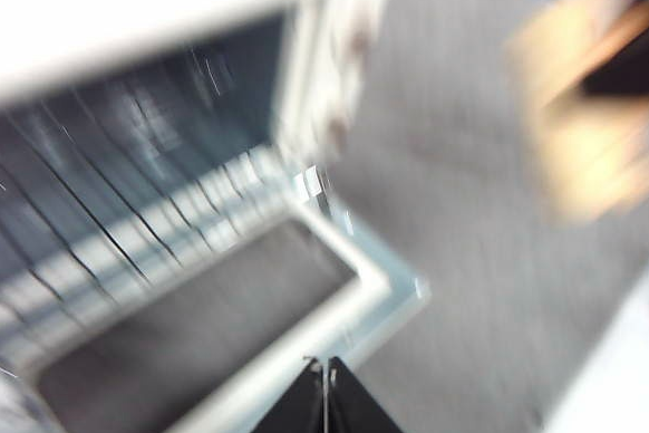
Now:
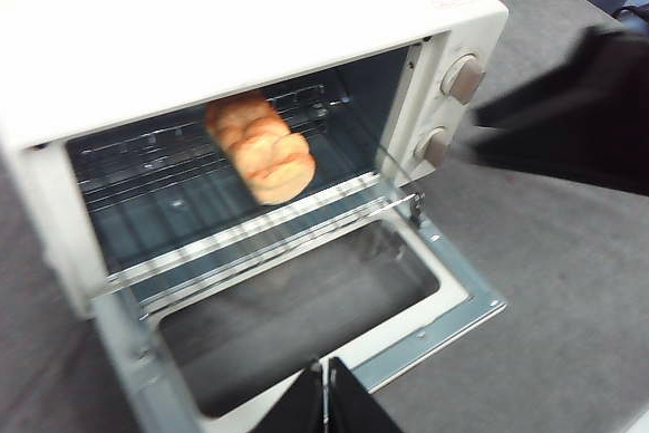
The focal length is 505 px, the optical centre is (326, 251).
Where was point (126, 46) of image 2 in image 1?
out of view
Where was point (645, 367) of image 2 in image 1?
[573, 331]
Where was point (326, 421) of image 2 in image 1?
on the gripper
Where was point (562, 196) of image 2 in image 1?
[472, 166]
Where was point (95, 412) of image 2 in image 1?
out of view
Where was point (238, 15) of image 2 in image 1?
out of view
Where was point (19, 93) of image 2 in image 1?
out of view
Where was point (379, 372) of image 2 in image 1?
hidden
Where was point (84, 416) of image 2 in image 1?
out of view
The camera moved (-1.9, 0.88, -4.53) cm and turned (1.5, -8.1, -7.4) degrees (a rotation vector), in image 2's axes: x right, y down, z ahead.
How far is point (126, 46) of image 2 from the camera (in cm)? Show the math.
Same point in image 1: out of view, so can't triangulate
Estimated depth ≈ 28.9 cm
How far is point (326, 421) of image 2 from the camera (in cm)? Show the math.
Same point in image 1: it moves with the camera, so can't triangulate
Estimated depth ≈ 10.4 cm
